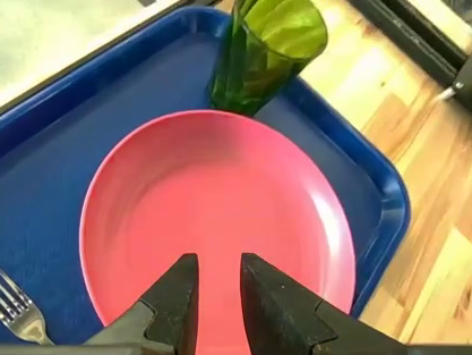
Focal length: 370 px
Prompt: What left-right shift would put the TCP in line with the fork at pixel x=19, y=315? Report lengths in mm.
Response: 141 mm to the left

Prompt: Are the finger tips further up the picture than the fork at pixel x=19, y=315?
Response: yes

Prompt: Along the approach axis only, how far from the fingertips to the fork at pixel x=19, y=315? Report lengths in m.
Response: 0.14 m

